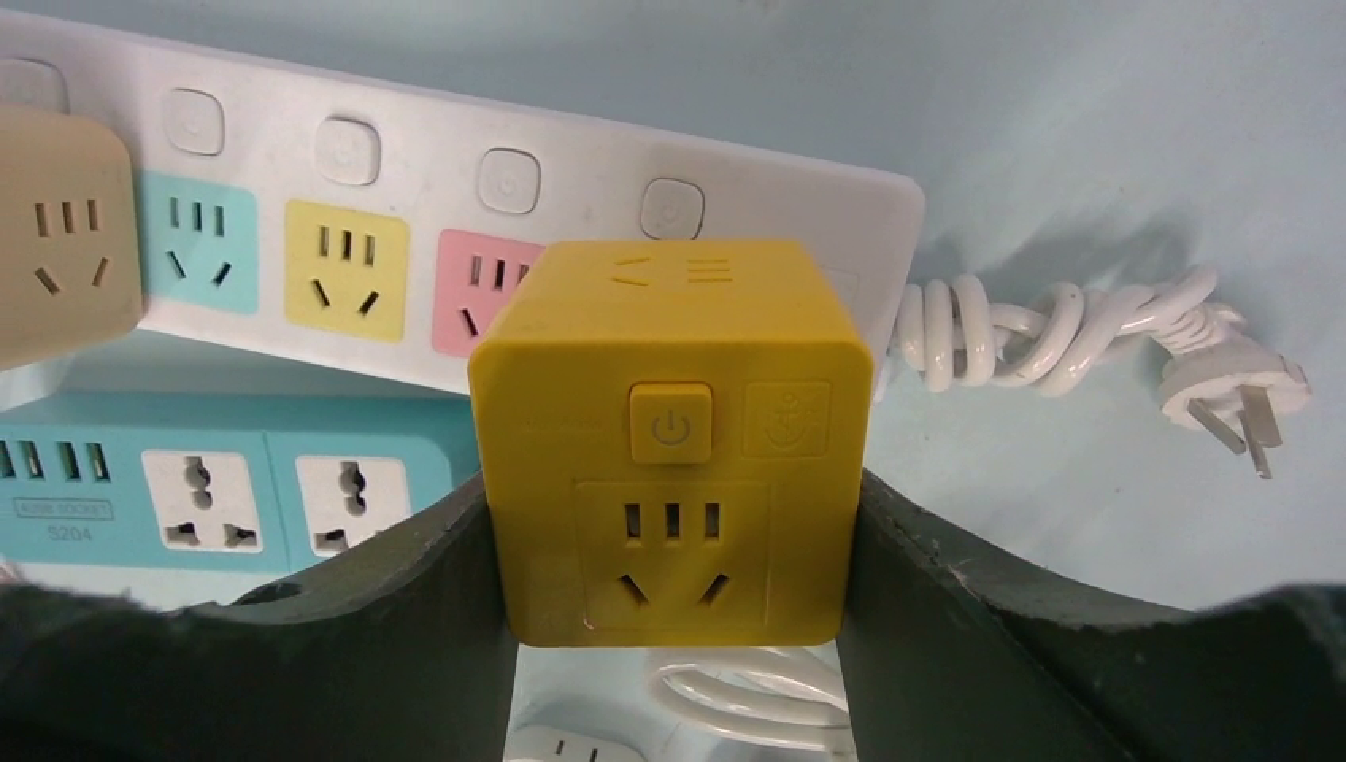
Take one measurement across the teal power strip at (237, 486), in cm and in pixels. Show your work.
Real size ≈ 5.5 cm
Edge pixels: (236, 570), (240, 395)
Size in the image = √((240 − 236)² + (570 − 395)²) = 175 px
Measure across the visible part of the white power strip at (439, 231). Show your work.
Real size ≈ 7.6 cm
Edge pixels: (412, 382), (464, 98)
Size in the image = √((464 − 412)² + (382 − 98)²) = 289 px
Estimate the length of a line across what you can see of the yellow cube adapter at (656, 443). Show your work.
Real size ≈ 5.6 cm
Edge pixels: (480, 443), (862, 443)
Size in the image = 862 − 480 = 382 px
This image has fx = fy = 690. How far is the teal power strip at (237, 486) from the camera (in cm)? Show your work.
Depth = focal length × real size / size in the image = 690 × 5.5 / 175 = 21.7 cm
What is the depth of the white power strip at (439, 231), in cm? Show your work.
Depth = focal length × real size / size in the image = 690 × 7.6 / 289 = 18.1 cm
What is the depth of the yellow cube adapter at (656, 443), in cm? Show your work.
Depth = focal length × real size / size in the image = 690 × 5.6 / 382 = 10.1 cm
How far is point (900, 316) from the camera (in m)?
0.182
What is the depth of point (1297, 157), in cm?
18.0
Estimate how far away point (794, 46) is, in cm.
18.2
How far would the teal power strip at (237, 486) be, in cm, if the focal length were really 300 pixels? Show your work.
Depth = focal length × real size / size in the image = 300 × 5.5 / 175 = 9.4 cm
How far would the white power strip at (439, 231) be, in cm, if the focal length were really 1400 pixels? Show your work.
Depth = focal length × real size / size in the image = 1400 × 7.6 / 289 = 36.8 cm
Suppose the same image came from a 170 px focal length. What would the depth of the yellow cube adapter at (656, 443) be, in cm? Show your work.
Depth = focal length × real size / size in the image = 170 × 5.6 / 382 = 2.5 cm
